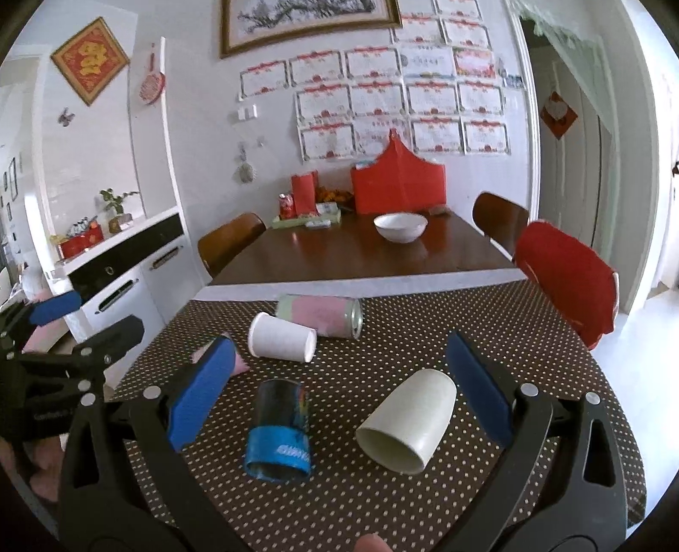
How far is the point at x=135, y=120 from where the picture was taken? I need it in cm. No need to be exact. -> 111 centimetres
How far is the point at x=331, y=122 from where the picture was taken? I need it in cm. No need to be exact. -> 115 centimetres
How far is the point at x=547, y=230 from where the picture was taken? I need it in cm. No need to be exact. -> 58 centimetres
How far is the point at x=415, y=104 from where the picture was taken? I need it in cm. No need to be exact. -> 106 centimetres
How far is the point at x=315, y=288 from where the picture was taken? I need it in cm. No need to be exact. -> 60 centimetres
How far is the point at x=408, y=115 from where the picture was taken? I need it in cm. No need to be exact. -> 109 centimetres
